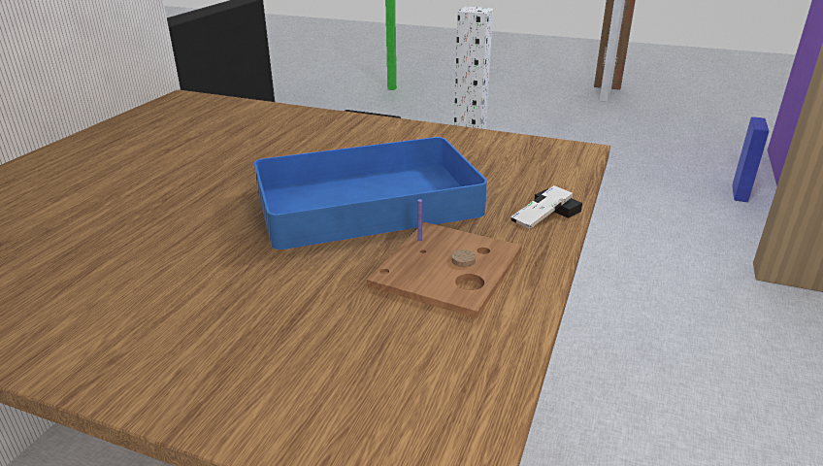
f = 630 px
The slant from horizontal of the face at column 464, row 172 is 90 deg.
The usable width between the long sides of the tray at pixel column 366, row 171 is 8.6 inches.
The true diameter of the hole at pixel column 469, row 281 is 1.6 inches.
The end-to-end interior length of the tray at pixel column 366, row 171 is 14.1 inches.
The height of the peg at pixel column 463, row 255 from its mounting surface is 0.3 inches.
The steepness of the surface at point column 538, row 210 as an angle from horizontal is 12 deg.
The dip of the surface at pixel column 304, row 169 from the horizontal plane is 90 deg.
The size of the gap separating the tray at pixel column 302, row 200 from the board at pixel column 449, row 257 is 0.2 inches.
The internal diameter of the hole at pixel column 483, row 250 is 0.8 inches.
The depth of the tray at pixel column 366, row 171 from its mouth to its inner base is 2.3 inches.
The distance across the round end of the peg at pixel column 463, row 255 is 1.4 inches.
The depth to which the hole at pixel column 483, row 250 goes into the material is 0.3 inches.
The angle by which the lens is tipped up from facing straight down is 60 deg.
